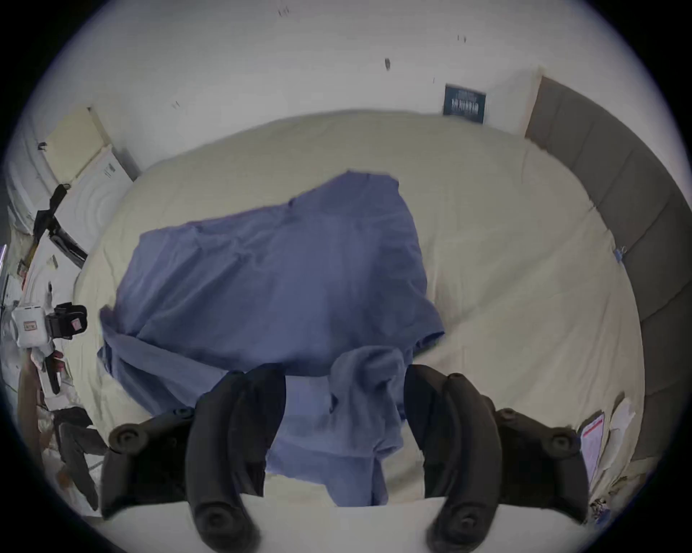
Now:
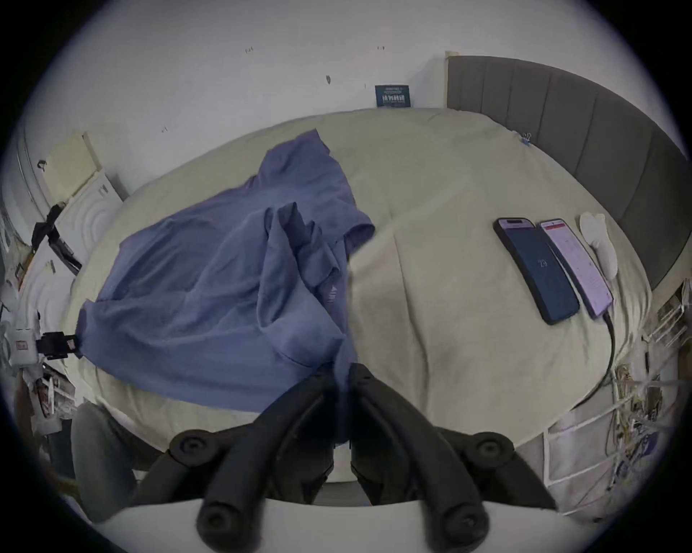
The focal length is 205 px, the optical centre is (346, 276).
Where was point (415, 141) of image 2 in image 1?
[518, 247]
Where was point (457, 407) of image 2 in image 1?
out of view
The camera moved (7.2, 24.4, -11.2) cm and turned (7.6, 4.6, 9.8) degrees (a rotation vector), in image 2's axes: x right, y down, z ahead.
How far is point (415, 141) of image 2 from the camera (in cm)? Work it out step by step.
Same point in image 1: (518, 247)
Lens distortion: too large to triangulate
Depth by eye ≈ 36.6 cm
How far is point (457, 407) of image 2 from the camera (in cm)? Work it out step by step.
Same point in image 1: out of view, so can't triangulate
Depth by eye ≈ 12.1 cm
